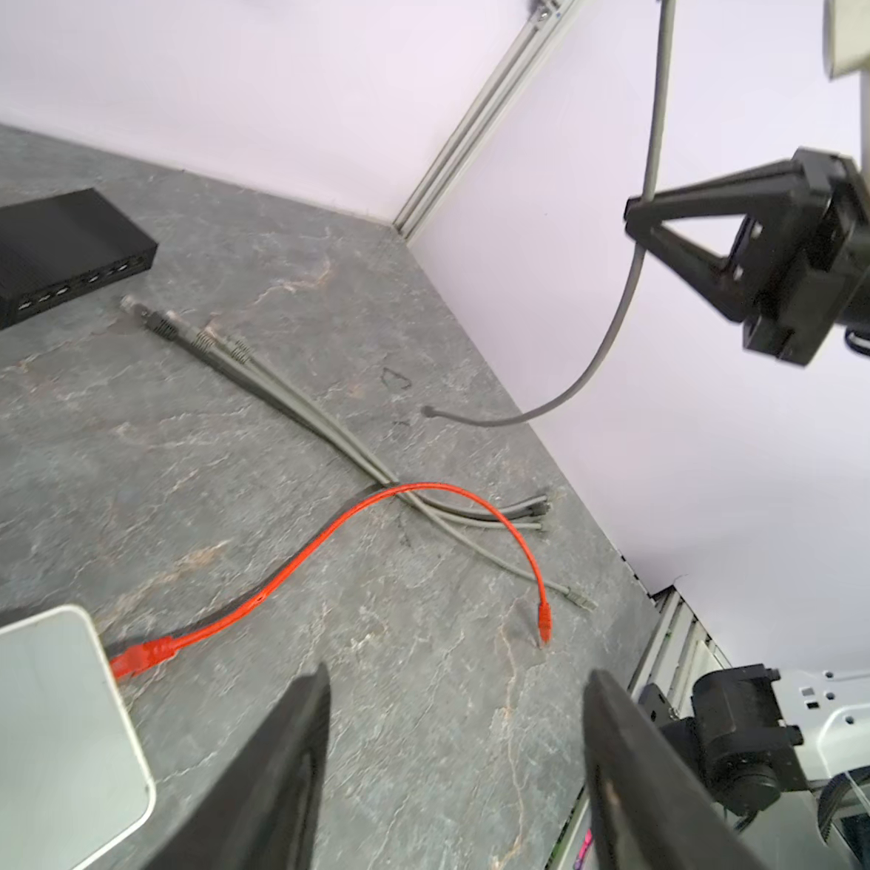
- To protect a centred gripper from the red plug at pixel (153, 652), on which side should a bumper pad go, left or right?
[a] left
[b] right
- [a] left
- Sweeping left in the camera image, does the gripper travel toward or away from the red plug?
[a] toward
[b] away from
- [a] toward
